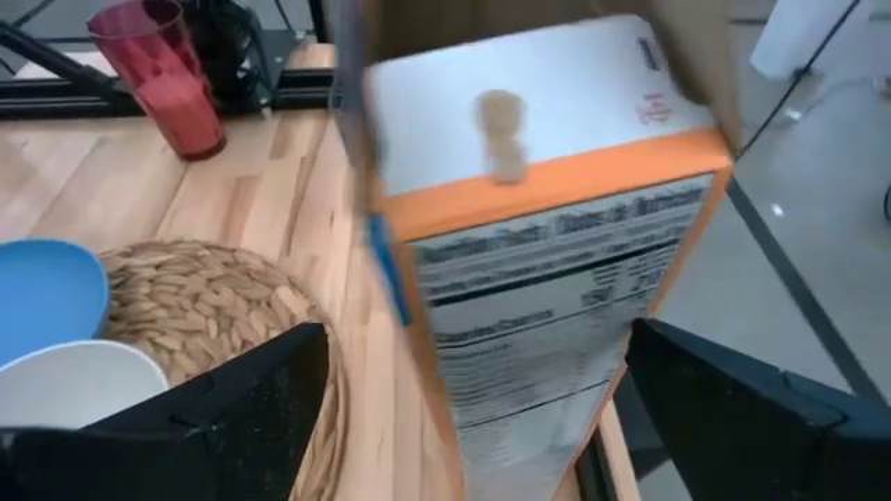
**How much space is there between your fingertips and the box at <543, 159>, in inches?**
2.0 in

